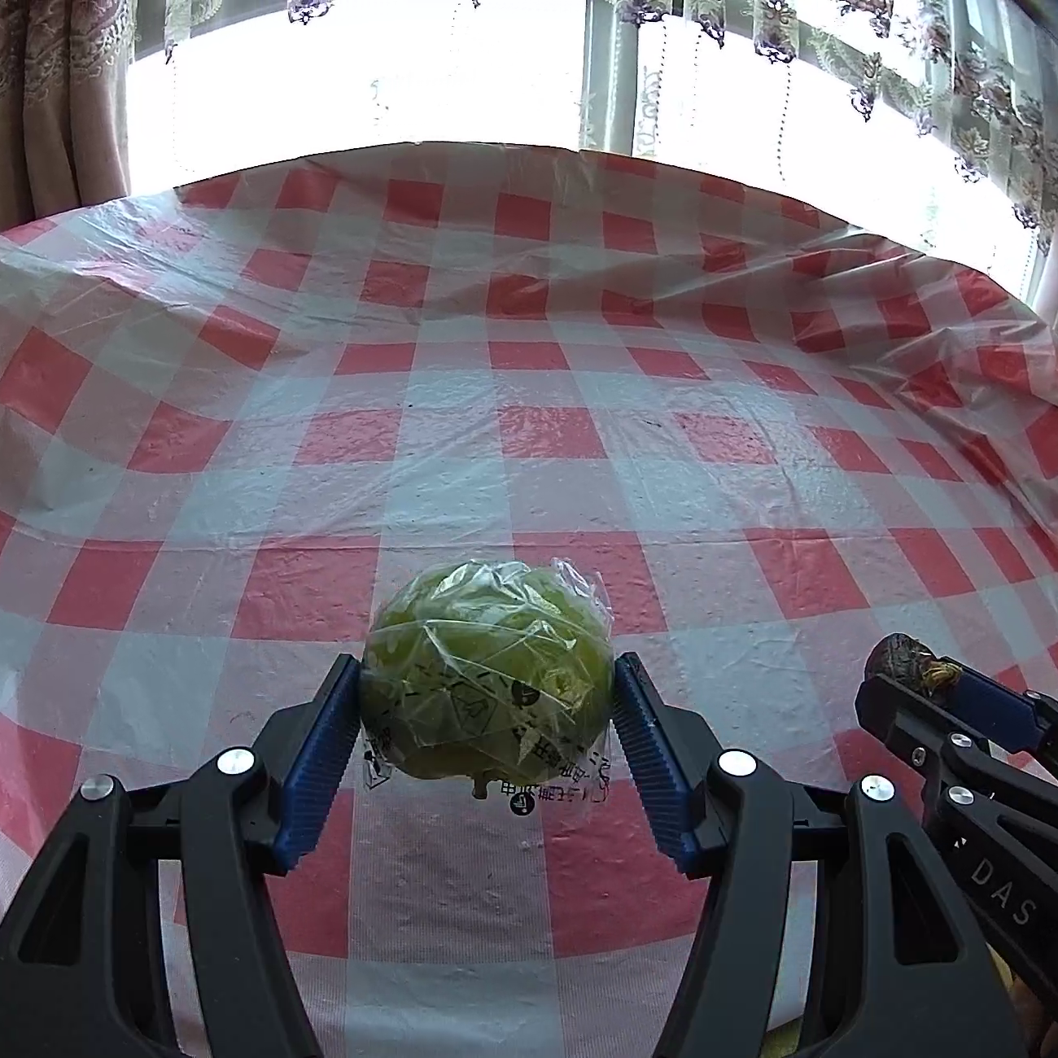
Would the centre of the photo get closer to the red-and-white checked plastic cloth @ [207, 417] if the red-and-white checked plastic cloth @ [207, 417] were nudged slightly leftward?
no
Which side of centre would the red-and-white checked plastic cloth @ [207, 417] appear on in a copy of this photo wrongly mirrored left-to-right twice, left or right?
left
